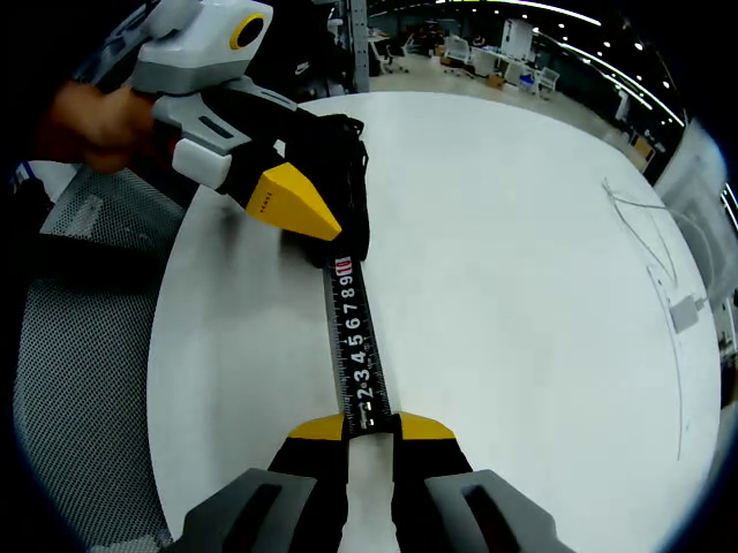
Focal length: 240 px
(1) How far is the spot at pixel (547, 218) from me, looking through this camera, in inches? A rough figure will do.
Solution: 8 inches
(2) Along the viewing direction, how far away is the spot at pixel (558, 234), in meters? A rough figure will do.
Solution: 0.18 meters
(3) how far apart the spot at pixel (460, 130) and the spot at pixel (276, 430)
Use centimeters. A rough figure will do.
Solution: 38 centimeters
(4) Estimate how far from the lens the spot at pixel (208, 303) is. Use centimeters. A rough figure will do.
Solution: 16 centimeters
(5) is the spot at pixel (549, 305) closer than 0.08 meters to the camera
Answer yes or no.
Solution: no
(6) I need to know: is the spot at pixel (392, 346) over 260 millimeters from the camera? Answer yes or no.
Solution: no
